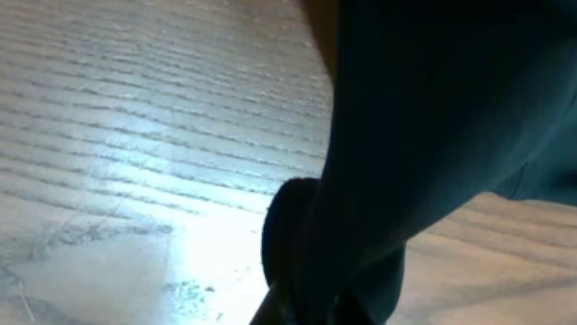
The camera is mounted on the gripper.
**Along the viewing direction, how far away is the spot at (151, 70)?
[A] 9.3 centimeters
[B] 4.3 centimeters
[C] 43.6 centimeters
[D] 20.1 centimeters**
D

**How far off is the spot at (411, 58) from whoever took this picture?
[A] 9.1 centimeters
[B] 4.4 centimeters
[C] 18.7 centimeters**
C

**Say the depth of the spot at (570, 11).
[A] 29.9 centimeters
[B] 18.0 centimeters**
B

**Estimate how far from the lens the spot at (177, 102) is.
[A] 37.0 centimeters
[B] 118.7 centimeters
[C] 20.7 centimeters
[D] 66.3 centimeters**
C

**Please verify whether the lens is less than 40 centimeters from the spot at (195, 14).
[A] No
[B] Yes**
B

